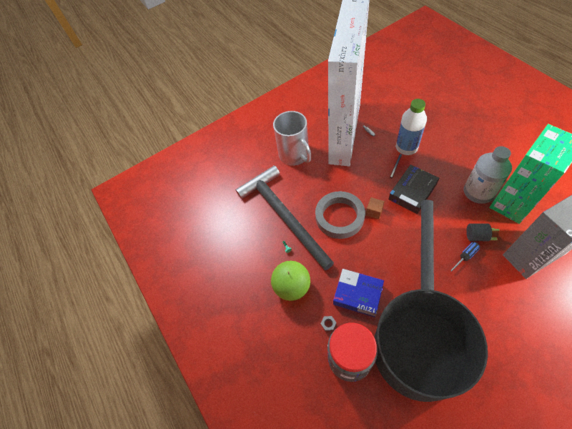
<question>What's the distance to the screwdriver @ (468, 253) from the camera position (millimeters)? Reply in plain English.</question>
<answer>Approximately 755 millimeters.</answer>
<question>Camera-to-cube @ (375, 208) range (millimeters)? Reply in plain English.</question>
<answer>About 814 millimeters.</answer>
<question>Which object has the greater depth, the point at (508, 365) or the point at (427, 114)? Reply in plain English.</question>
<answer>The point at (427, 114).</answer>
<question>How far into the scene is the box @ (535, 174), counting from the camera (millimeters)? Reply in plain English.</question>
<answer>Approximately 681 millimeters.</answer>
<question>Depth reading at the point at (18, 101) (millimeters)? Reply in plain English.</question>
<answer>Maybe 2130 millimeters.</answer>
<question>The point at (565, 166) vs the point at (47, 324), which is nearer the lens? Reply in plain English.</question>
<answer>Going with the point at (565, 166).</answer>
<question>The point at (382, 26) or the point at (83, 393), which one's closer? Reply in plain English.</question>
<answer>The point at (83, 393), it seems.</answer>
